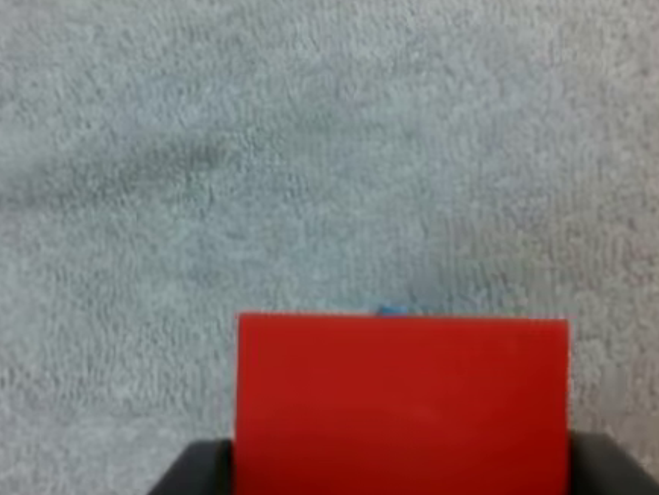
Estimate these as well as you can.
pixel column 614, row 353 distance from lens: 23.8 cm
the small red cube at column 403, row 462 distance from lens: 11.8 cm
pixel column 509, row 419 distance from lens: 11.8 cm
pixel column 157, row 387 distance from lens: 24.4 cm
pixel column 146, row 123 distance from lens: 25.9 cm
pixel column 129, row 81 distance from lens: 26.3 cm
